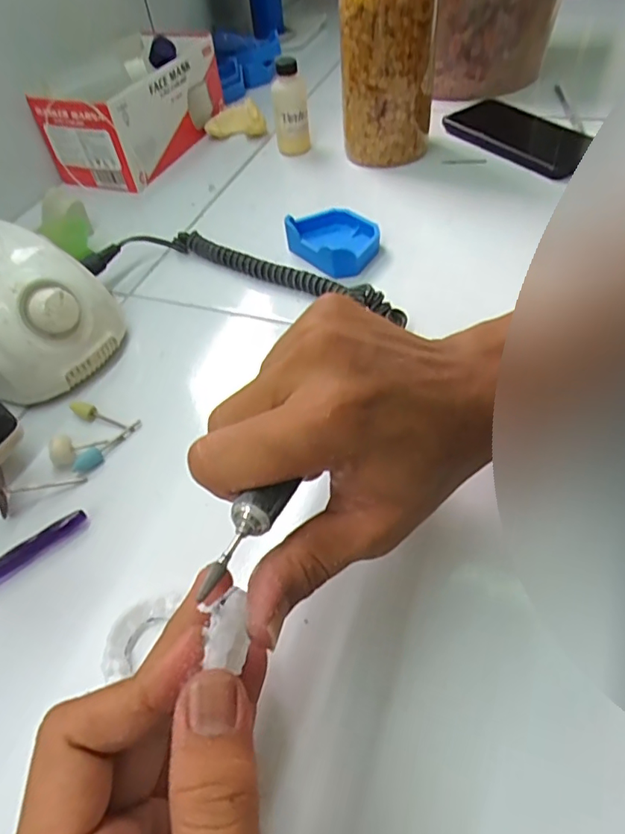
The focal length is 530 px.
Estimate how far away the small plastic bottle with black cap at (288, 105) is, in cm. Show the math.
Edge pixels: (285, 55), (294, 156)
Real size ≈ 10.7 cm
Apparent size = √((294 − 285)² + (156 − 55)²) = 101 px
Depth = focal length × real size / apparent size = 530 × 10.7 / 101 = 56.1 cm
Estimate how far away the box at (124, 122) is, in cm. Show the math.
Edge pixels: (52, 160), (217, 66)
Real size ≈ 21.3 cm
Apparent size = √((217 − 52)² + (160 − 66)²) = 190 px
Depth = focal length × real size / apparent size = 530 × 21.3 / 190 = 59.4 cm
